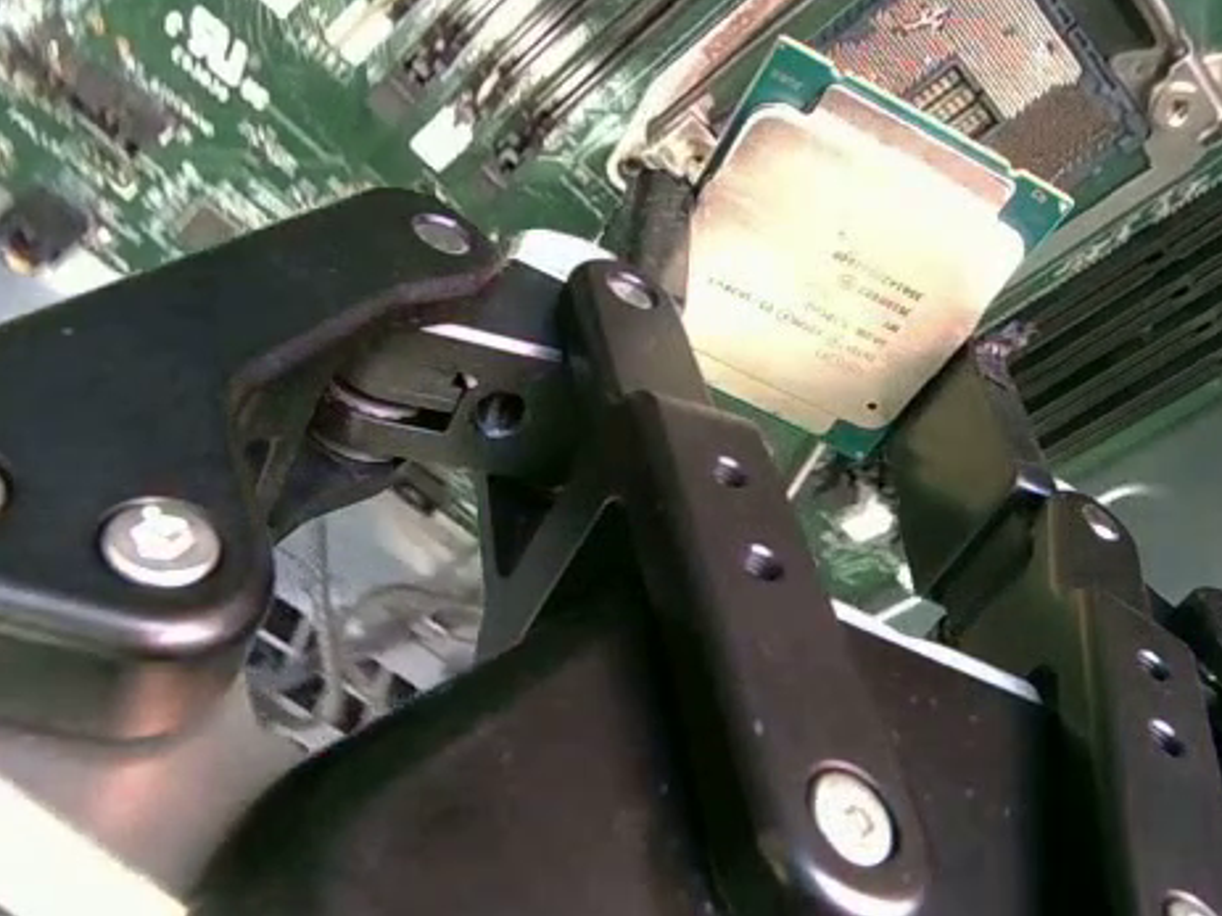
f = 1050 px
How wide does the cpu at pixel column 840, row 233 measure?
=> The real width of the cpu at pixel column 840, row 233 is roughly 0.043 m.
